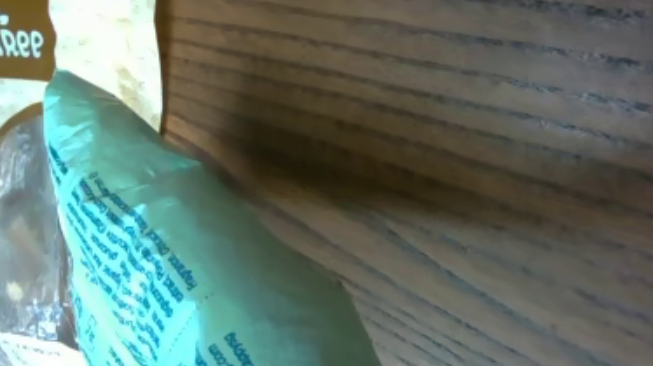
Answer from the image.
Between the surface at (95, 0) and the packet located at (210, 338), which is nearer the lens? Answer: the packet located at (210, 338)
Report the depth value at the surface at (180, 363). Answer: 0.077 m
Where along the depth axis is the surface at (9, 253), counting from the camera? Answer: 0.214 m
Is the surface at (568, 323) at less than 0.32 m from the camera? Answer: yes
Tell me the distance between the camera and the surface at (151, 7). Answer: 0.179 m
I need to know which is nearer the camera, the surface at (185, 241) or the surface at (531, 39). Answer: the surface at (185, 241)
